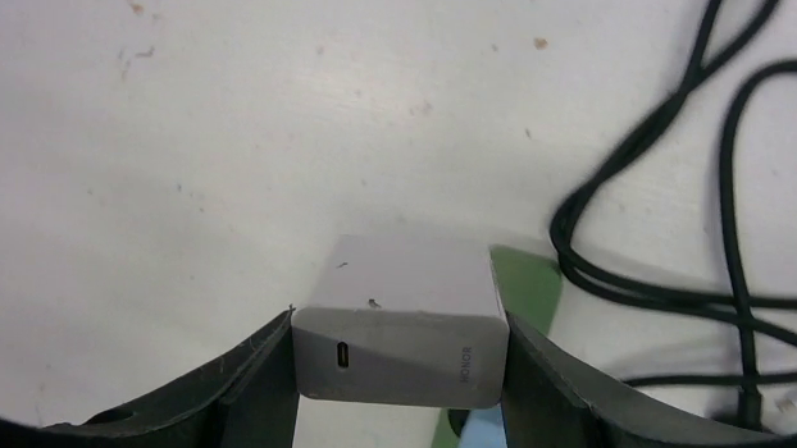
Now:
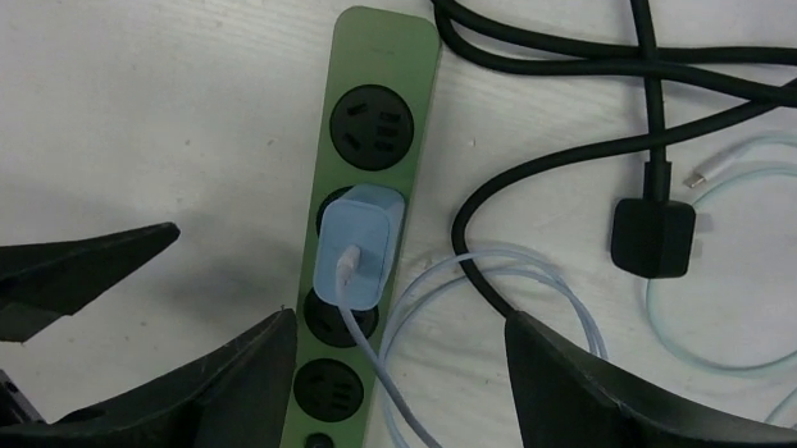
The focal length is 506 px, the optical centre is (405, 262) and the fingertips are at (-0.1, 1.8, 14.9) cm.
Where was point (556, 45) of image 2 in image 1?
[659, 292]
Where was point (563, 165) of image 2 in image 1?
[663, 384]
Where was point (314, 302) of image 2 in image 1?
out of view
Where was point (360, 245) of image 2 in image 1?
out of view
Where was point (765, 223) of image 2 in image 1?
out of view
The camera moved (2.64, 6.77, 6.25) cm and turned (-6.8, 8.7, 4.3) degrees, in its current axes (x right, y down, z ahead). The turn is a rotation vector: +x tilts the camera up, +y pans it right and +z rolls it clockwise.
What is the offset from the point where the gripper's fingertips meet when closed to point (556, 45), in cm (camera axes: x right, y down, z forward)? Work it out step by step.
Same point in image 1: (659, 292)
Lens distortion: small
With the camera's turn undone = (659, 292) rotated by (6.8, -8.7, -4.3) degrees = (569, 217)
Disparity in y = 217 - 45 = 172 px
Pixels from centre = 217 - 262 = -45 px
Depth = (focal length * move down - pixels from centre * move ahead) / disparity = (506 * 6.77 - (-45) * 6.25) / 172 = (3425.62 - (-281.25)) / 172 = 3706.87 / 172 = 21.6 cm
Right of the camera = (x - centre x) * depth / focal length = (556 - 405) * 21.6 / 506 = 6.4 cm
Down from the camera = (y - centre y) * depth / focal length = (45 - 262) * 21.6 / 506 = -9.3 cm
From the fingertips = (right, down, depth) - fingertips = (6.4, -9.3, 21.6) - (-0.1, 1.8, 14.9) = (6.5, -11.1, 6.7) cm
Would the fingertips close on that exact spot? no
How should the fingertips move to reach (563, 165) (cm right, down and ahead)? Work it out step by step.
Same point in image 1: (663, 384)
Lens distortion: small
With the camera's turn undone = (663, 384) rotated by (6.8, -8.7, -4.3) degrees = (574, 301)
Disparity in y = 301 - 165 = 136 px
Pixels from centre = 301 - 262 = 39 px
Depth = (focal length * move down - pixels from centre * move ahead) / disparity = (506 * 6.77 - 39 * 6.25) / 136 = (3425.62 - 243.75) / 136 = 3181.87 / 136 = 23.4 cm
Right of the camera = (x - centre x) * depth / focal length = (563 - 405) * 23.4 / 506 = 7.3 cm
Down from the camera = (y - centre y) * depth / focal length = (165 - 262) * 23.4 / 506 = -4.5 cm
From the fingertips = (right, down, depth) - fingertips = (7.3, -4.5, 23.4) - (-0.1, 1.8, 14.9) = (7.4, -6.3, 8.5) cm
Would the fingertips close on that exact spot? no
